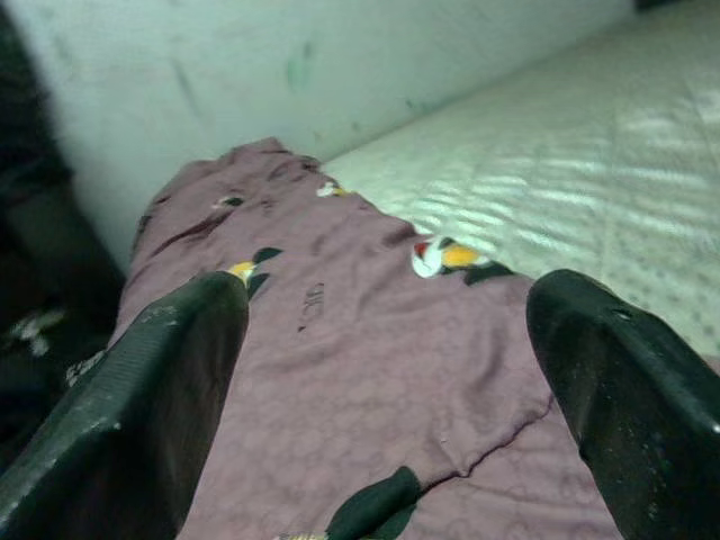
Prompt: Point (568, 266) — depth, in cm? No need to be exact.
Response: 40 centimetres

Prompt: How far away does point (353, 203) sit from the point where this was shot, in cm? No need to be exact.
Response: 75 centimetres

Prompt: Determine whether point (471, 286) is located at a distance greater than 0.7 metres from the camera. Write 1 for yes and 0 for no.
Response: 0

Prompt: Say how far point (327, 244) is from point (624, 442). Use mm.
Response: 557 millimetres

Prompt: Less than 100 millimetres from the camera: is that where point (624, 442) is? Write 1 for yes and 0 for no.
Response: 1

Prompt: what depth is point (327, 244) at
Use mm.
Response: 616 millimetres

